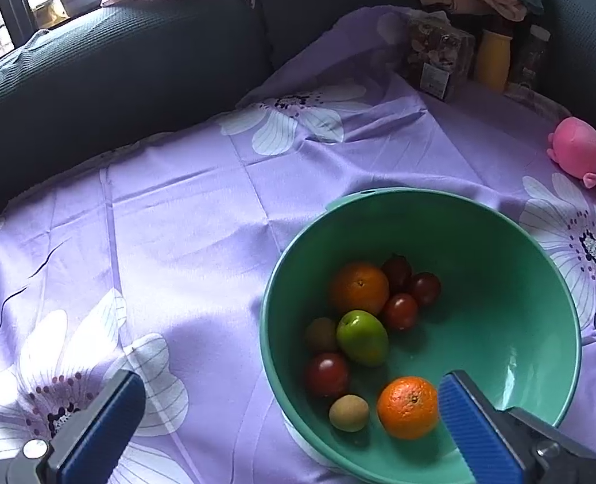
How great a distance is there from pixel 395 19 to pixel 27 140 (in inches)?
23.08

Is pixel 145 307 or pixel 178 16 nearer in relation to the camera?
pixel 145 307

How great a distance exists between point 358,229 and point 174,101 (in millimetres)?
369

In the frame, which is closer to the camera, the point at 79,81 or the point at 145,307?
the point at 145,307

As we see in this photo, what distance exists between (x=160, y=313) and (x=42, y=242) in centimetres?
23.6

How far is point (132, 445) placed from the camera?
209 millimetres

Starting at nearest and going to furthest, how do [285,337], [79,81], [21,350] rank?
1. [285,337]
2. [21,350]
3. [79,81]

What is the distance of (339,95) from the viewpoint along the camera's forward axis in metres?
0.49

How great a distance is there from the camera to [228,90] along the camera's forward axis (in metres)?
0.50

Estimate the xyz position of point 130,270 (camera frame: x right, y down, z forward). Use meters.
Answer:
(-0.158, 0.025, 0.306)

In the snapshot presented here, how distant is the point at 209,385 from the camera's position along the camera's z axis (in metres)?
0.22

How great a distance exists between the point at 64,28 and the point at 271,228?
20.54 inches

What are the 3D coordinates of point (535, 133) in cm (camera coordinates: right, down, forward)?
(37.0, -17.9, 44.3)

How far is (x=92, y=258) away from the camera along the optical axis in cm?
32.1

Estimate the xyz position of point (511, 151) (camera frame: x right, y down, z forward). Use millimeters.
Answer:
(292, -130, 410)

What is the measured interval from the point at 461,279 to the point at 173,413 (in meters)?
0.25

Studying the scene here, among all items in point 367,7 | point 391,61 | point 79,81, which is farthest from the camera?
point 391,61

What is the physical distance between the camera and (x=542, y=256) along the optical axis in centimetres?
20.0

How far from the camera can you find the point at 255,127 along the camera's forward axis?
44.0cm

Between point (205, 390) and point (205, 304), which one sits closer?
point (205, 390)

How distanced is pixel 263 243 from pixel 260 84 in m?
0.32

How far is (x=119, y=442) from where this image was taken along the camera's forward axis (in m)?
0.08

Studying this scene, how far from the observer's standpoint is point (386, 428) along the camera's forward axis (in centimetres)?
19.5
